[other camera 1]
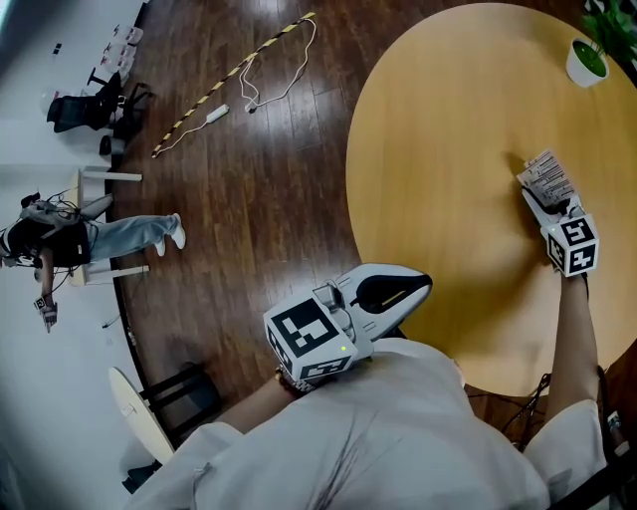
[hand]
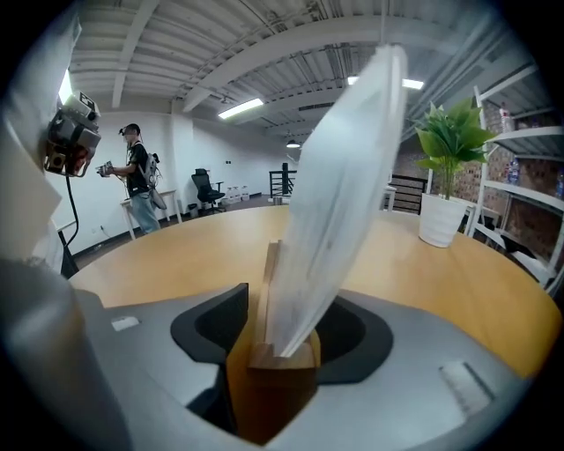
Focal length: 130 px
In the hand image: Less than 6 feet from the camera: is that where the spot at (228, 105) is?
no
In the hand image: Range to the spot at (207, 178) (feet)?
around 10.8 feet
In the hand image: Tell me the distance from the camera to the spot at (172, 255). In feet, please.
around 0.7 feet
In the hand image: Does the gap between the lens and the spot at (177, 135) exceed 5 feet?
yes
